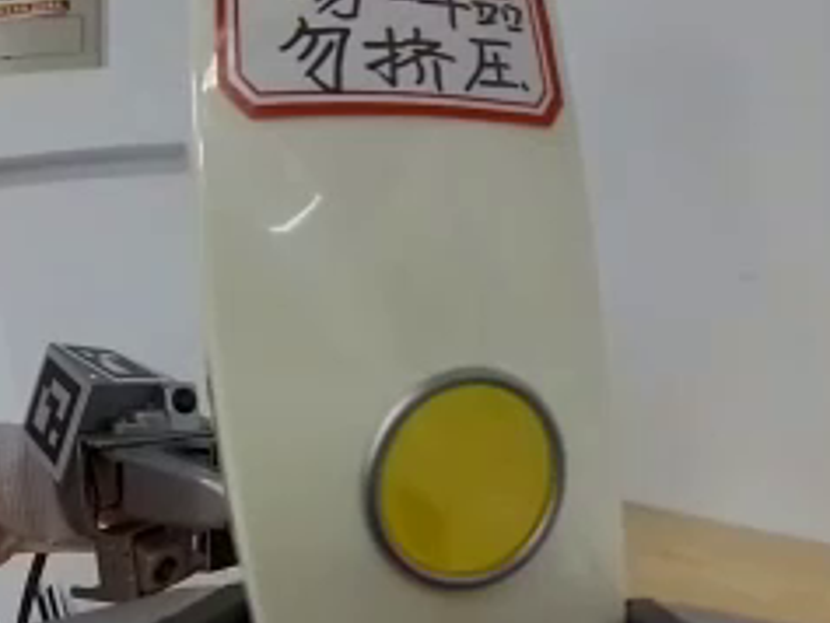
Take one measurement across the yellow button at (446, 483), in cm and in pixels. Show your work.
True size: about 3.4 cm
Endpoints: (369, 483), (562, 483)
Size in pixels = 562 - 369 = 193 px
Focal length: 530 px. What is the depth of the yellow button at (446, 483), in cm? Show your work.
Distance = focal length * true size / size in pixels = 530 * 3.4 / 193 = 9.3 cm
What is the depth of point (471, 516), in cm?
8.6
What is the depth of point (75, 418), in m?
0.27
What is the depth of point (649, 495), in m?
0.59
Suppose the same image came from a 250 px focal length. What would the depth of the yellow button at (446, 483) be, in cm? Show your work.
Distance = focal length * true size / size in pixels = 250 * 3.4 / 193 = 4.4 cm
